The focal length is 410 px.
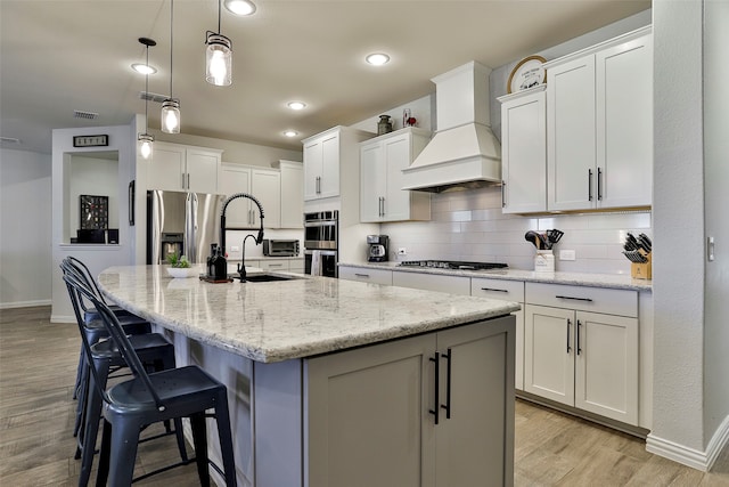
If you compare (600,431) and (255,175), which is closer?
(600,431)

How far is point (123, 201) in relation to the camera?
566cm

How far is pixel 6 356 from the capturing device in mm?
3990

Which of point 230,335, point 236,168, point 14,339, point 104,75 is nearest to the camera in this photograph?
point 230,335

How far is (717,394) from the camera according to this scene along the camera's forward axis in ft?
7.30

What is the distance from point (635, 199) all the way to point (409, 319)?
209cm

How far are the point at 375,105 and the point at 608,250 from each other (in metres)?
2.87

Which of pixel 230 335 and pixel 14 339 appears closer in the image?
pixel 230 335

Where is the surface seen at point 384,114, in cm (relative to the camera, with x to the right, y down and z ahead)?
(23, -151, 484)

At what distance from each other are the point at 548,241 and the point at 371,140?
88.9 inches

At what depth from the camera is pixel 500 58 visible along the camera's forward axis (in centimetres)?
351

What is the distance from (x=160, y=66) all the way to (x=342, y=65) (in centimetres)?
164

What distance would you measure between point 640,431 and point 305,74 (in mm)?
3698

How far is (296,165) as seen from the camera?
259 inches

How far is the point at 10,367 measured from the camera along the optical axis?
364 cm

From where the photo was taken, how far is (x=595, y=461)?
2.12m

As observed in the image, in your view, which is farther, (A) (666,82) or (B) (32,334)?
(B) (32,334)

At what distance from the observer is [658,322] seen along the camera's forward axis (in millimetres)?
2178

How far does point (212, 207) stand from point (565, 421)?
4.68m

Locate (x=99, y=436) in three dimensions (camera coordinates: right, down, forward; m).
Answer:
(-1.52, 1.11, 2.38)

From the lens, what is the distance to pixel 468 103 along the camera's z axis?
3621 millimetres

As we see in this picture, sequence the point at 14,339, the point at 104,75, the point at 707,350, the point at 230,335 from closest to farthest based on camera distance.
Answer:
1. the point at 230,335
2. the point at 707,350
3. the point at 104,75
4. the point at 14,339

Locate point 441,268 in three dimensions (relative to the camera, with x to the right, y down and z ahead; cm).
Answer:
(66, 21, 354)
